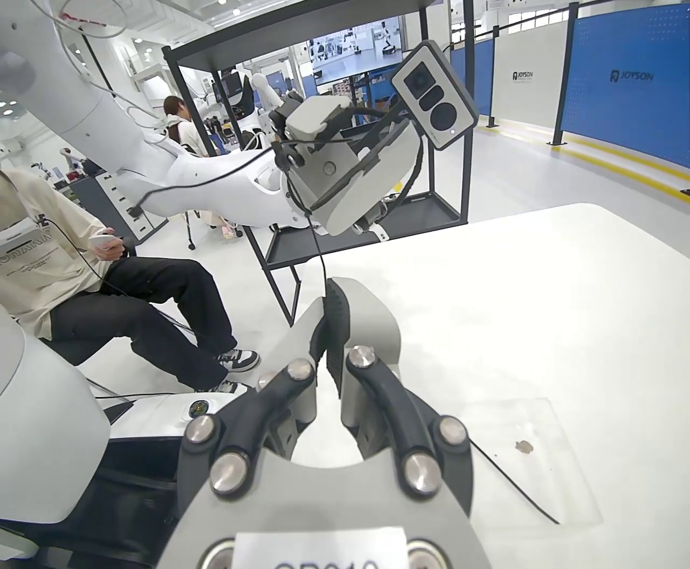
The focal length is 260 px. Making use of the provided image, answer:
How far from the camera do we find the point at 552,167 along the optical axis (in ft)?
4.542

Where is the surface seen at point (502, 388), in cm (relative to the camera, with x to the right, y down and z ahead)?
(16.5, 12.1, 26.6)

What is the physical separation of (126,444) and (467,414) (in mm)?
579

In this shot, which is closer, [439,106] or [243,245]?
[439,106]

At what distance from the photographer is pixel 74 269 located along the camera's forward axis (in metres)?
0.674

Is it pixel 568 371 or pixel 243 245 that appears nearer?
pixel 568 371

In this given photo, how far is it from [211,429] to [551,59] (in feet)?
6.576

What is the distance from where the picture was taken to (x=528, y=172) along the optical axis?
1400mm

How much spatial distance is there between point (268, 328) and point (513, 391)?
99.1 centimetres

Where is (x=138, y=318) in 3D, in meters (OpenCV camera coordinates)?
(-0.515, 0.123, 0.659)

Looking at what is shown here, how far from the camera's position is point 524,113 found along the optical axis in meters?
1.523

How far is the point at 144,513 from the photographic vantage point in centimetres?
46.1

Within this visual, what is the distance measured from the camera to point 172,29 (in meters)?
2.802

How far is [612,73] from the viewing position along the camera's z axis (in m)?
1.024

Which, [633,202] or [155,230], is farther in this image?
[155,230]

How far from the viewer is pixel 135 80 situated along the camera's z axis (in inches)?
85.97

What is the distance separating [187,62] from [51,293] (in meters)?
0.659
